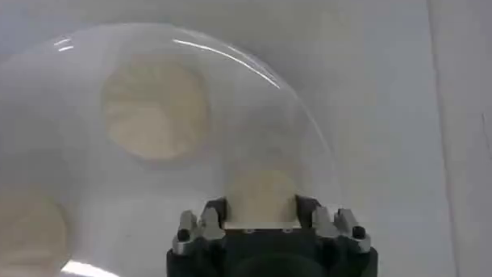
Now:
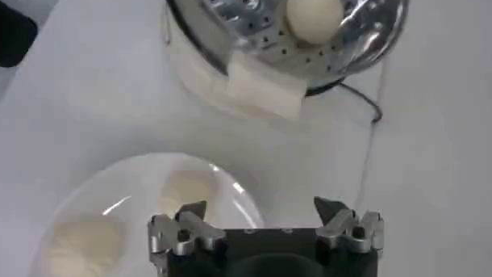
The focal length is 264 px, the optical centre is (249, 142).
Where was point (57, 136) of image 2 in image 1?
out of view
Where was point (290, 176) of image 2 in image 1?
[318, 25]
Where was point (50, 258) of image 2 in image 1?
out of view
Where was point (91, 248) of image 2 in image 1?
[15, 242]
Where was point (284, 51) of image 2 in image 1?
out of view
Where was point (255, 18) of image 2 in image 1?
out of view
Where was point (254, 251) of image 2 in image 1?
on the gripper
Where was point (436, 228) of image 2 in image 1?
out of view
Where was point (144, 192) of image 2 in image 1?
[74, 119]
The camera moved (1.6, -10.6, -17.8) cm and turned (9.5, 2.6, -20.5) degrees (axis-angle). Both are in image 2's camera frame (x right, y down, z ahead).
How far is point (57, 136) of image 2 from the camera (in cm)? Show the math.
In image 1: out of view, so can't triangulate
Estimated depth ≈ 36.0 cm
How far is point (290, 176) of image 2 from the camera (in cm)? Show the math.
In image 1: (318, 25)
Lens distortion: small
Corrected for the turn = (318, 25) rotated by (-9.5, -2.6, 20.5) degrees = (329, 101)
Parallax in y = 101 - 176 = -75 px
Pixels from centre = 101 - 142 = -41 px
Depth = (focal length * move down - pixels from centre * move ahead) / parallax = (264 * (-10.6) - (-41) * (-17.8)) / (-75) = (-2798.4 - 729.8) / (-75) = -3528.2 / (-75) = 47.0 cm
